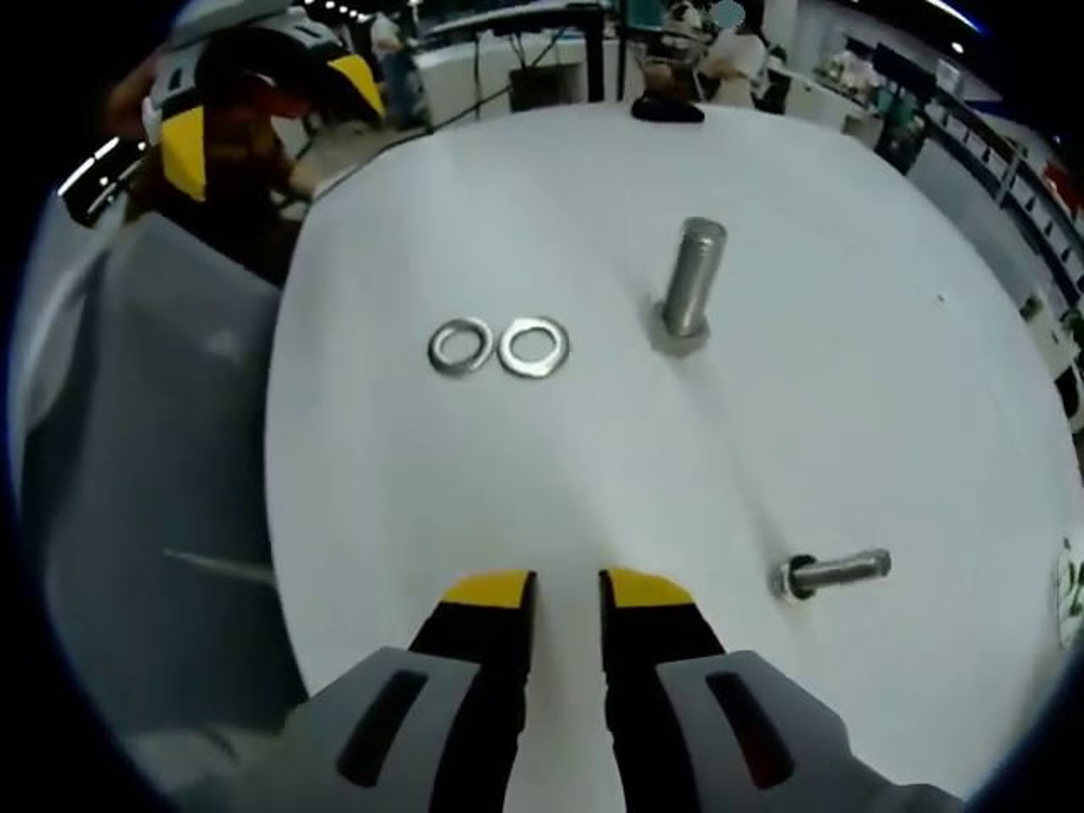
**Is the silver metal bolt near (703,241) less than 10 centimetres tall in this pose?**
yes

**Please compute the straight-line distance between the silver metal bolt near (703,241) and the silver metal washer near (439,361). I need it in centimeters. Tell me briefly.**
Roughly 13.6 centimetres in a straight line.

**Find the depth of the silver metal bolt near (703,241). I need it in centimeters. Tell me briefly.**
The depth is 11.6 centimetres.

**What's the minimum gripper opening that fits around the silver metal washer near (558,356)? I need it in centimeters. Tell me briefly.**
I'd put it at 3.6 centimetres.

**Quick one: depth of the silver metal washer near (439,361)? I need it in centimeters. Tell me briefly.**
Depth: 17.8 centimetres.

